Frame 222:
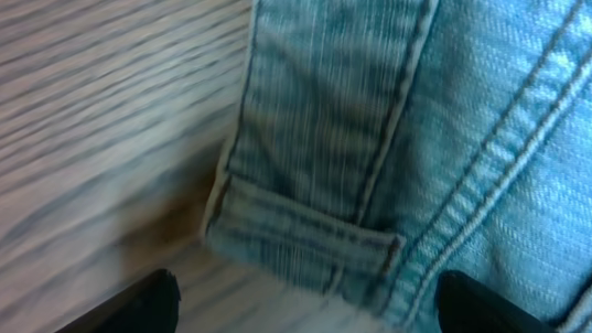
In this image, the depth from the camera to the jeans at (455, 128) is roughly 11 centimeters.
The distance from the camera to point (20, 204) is 11 centimeters.
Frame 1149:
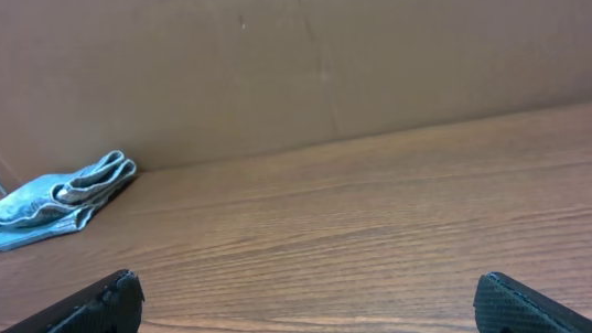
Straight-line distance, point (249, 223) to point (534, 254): 33 centimeters.
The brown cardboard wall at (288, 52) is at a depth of 58 centimeters.
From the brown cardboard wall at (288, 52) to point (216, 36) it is 12 centimeters.
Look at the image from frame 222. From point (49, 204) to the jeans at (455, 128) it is 13 centimeters.
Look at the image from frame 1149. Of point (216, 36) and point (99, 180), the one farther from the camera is point (99, 180).
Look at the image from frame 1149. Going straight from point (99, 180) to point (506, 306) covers 73 centimeters.
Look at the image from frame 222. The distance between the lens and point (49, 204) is 11 centimeters.
